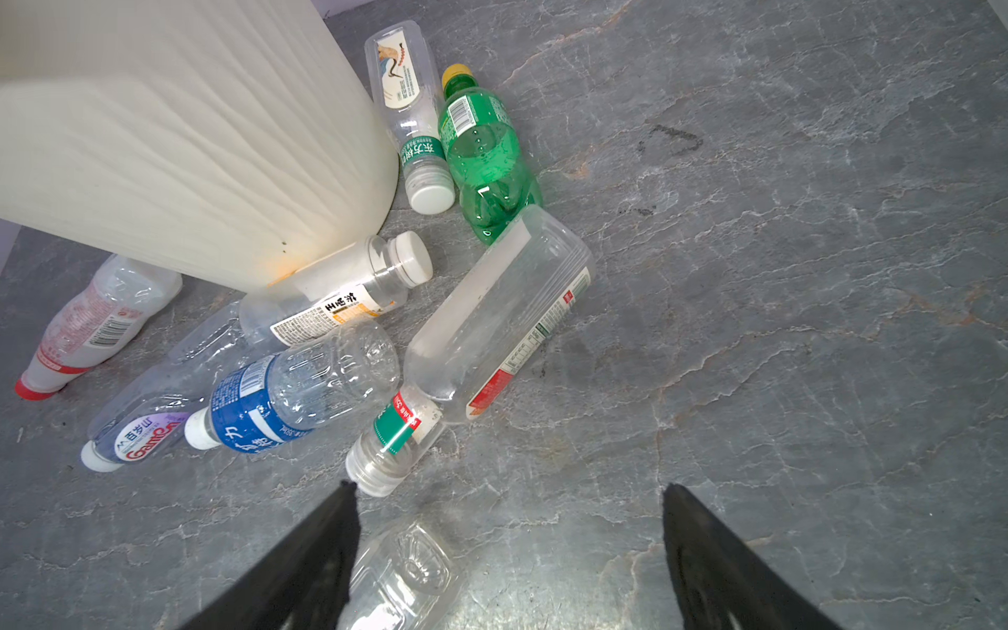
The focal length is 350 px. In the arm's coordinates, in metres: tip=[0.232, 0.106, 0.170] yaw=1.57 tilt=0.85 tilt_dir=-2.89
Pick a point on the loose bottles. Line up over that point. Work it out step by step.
Loose bottles: pixel (305, 392)
Where the gripper would land: (570, 465)
Gap right in the image ~ -0.170 m
Gap up in the image ~ 0.044 m
Image right, in the arm's axes = (cos(yaw), sin(yaw)) = (cos(1.57), sin(1.57)) = (0.001, 1.000)
Image up, in the arm's axes = (-sin(yaw), cos(yaw)) = (-1.000, 0.001)
Move = gap right * image right + gap up * image up = -0.170 * (0.001, 1.000) + 0.044 * (-1.000, 0.001) = (-0.044, -0.170) m
New position = tip + move = (0.232, 0.106) + (-0.044, -0.170) = (0.188, -0.064) m
Length of the move = sqrt((-0.044)**2 + (-0.170)**2) = 0.176 m
Lined up before moving (within 0.02 m)? 0.176 >= 0.02, so no
